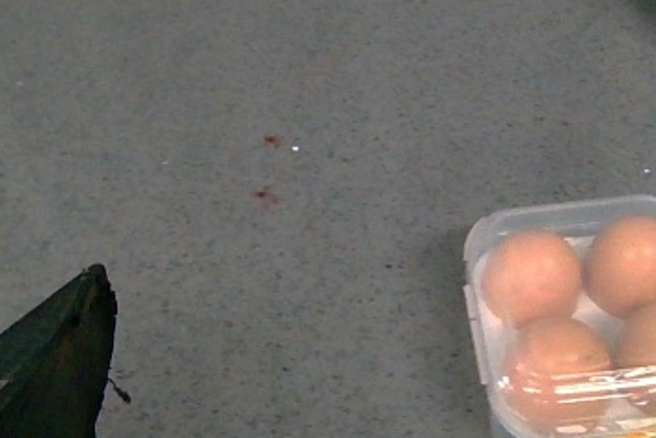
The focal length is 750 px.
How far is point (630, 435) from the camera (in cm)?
27.8
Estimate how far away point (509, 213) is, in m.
0.329
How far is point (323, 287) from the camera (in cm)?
38.6
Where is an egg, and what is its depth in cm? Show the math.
Location: (634, 258)
Opposite edges: (620, 221), (645, 303)
Size in pixels = sqrt((645 - 620)^2 + (303 - 221)^2) = 86 px
Actual size: about 3.6 cm
Distance = focal length * actual size / size in pixels = 750 * 3.6 / 86 = 31.4 cm
